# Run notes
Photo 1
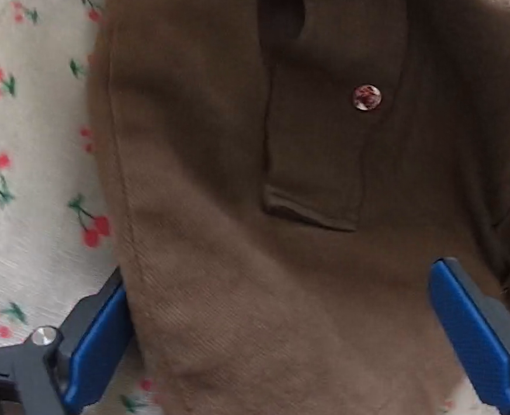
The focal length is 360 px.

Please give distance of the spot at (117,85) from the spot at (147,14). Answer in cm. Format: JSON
{"answer_cm": 2.5}
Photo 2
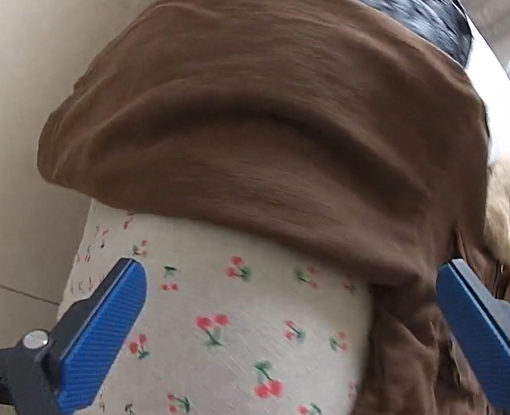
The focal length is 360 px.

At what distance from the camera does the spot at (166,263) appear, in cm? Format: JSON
{"answer_cm": 17.4}
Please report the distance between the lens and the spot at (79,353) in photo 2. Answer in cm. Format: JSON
{"answer_cm": 7.6}
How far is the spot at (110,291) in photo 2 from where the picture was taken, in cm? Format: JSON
{"answer_cm": 9.8}
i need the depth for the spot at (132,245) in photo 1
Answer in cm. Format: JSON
{"answer_cm": 8.2}
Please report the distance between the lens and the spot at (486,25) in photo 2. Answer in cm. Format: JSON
{"answer_cm": 185.6}
